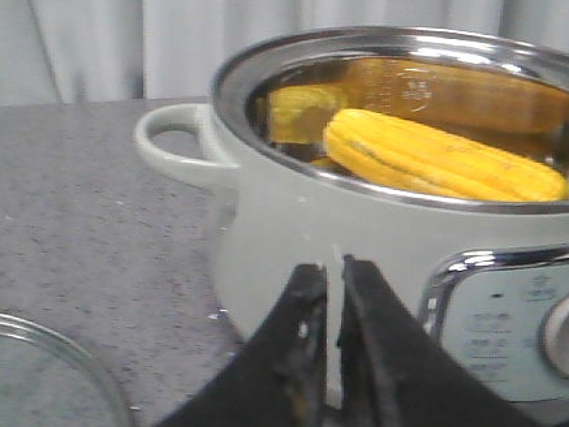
**Question:** How do the point at (152, 408) and the point at (379, 201) compare, which is closer to the camera?
**Answer:** The point at (379, 201).

**Question:** 1000 mm — is the point at (294, 61) closer than that to the camera?
**Answer:** Yep.

**Question:** Measured from the camera, is the point at (70, 190) farther than the point at (328, 356)?
**Answer:** Yep.

**Question:** How far into the scene is the point at (383, 3), counting from the camera?
**Answer:** 644 mm.

**Question:** Calculate the distance from the point at (328, 356) to the point at (447, 276).
**Answer:** 137 mm.

**Question:** Where along the depth axis is the point at (447, 276), counting from the camera?
**Answer:** 242 mm.

**Question:** What is the true 3D distance from the point at (379, 201) to the point at (383, 3)?
**Answer:** 461 mm.

